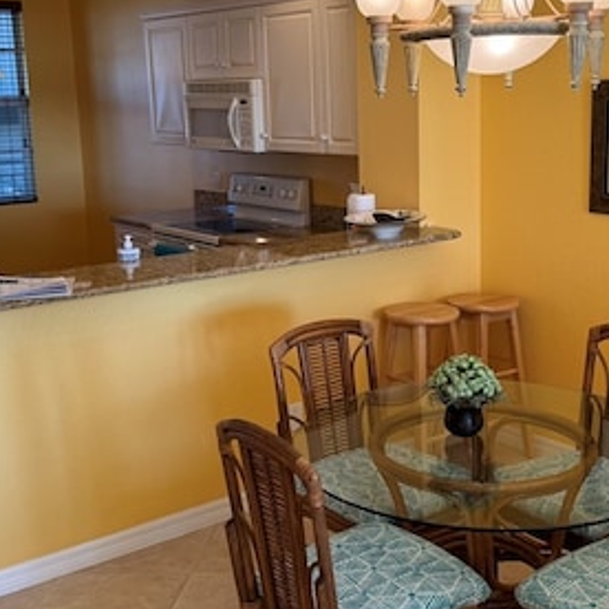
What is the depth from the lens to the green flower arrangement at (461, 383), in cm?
256.8
